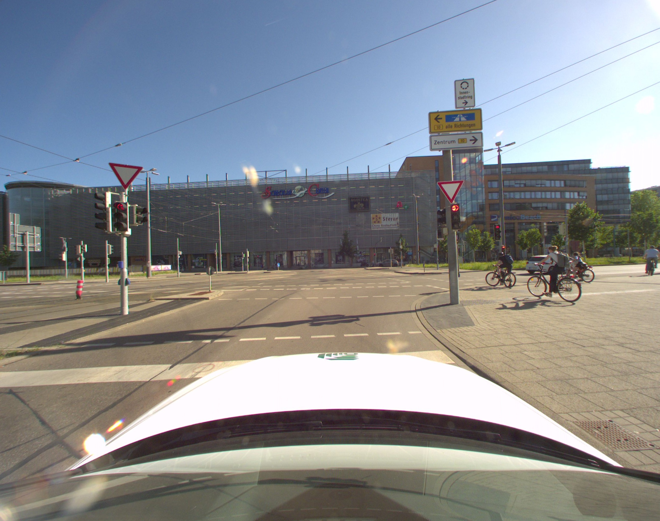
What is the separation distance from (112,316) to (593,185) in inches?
4102

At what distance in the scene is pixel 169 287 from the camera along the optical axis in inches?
626

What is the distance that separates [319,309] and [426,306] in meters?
3.40

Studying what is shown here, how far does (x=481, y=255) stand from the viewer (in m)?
66.4

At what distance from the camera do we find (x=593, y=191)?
230 feet

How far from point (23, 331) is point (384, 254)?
62716mm

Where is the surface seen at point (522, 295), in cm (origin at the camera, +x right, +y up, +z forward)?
(656, -127, 864)

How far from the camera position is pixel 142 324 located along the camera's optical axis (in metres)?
6.01

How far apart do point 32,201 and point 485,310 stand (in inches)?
4163

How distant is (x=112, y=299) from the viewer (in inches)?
419

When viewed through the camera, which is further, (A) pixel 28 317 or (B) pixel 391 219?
(B) pixel 391 219

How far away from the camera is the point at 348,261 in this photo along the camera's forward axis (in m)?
63.2

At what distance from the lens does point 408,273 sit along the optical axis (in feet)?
76.3

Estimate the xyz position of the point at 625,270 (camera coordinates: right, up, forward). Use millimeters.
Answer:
(22594, -844, 19181)

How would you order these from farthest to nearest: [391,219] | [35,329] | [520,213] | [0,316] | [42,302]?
[520,213], [391,219], [42,302], [0,316], [35,329]

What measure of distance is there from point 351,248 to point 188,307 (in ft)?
152

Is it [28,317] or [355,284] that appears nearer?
[28,317]

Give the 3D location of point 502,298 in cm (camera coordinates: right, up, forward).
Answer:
(564, -132, 829)

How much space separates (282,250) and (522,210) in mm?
65062

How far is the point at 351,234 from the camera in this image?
205 feet

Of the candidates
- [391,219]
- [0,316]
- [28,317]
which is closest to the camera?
[28,317]

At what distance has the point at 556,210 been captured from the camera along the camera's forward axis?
2658 inches

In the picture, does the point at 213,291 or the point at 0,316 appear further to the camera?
the point at 213,291
